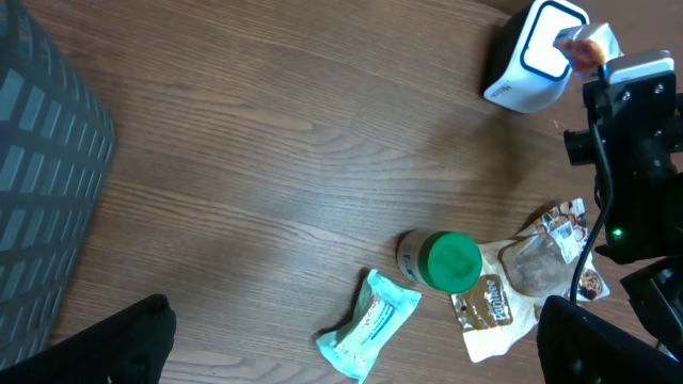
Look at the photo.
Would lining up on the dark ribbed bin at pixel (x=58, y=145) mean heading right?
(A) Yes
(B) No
(B)
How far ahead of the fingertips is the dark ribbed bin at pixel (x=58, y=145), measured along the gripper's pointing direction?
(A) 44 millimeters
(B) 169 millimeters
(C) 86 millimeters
(B)
